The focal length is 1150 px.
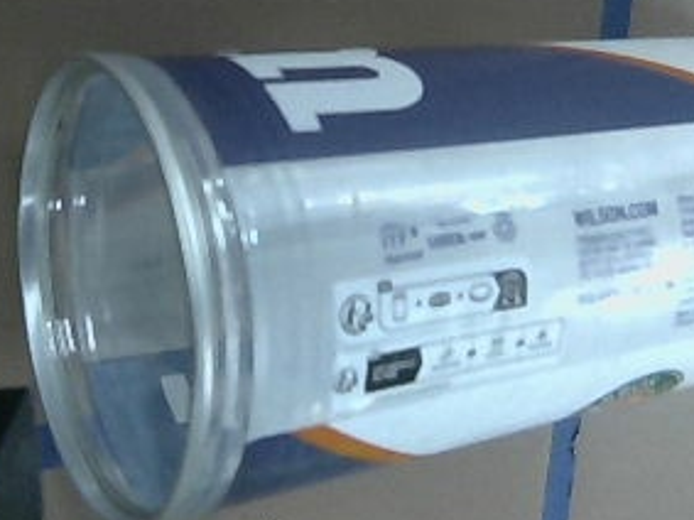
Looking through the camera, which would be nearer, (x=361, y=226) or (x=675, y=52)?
(x=361, y=226)

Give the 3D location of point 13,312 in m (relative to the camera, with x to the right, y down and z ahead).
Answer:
(-0.063, 0.010, 0.217)

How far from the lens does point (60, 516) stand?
0.237 metres

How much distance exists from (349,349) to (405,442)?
27 mm

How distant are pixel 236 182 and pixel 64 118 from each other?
2.16 inches

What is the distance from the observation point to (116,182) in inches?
7.53

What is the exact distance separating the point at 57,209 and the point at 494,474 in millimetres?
150

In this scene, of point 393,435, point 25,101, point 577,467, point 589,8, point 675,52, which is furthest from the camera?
point 577,467

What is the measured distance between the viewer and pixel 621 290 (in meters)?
0.196

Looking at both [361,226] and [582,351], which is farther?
[582,351]

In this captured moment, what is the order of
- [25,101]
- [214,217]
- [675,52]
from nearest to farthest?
[214,217] < [25,101] < [675,52]

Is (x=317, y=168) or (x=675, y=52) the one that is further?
(x=675, y=52)

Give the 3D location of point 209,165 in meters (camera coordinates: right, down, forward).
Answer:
(-0.019, -0.013, 0.158)

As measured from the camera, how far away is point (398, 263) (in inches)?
6.66

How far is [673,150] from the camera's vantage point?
8.05 inches

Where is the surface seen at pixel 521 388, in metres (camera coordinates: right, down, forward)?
(0.028, 0.021, 0.193)

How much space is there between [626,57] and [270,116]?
0.277 feet

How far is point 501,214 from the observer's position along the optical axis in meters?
0.181

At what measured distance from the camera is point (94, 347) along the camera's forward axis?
7.93 inches

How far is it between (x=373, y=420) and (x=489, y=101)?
5.6cm

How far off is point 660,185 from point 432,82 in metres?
0.045

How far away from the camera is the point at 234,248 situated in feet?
0.511

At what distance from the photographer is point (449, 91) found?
19.0 cm
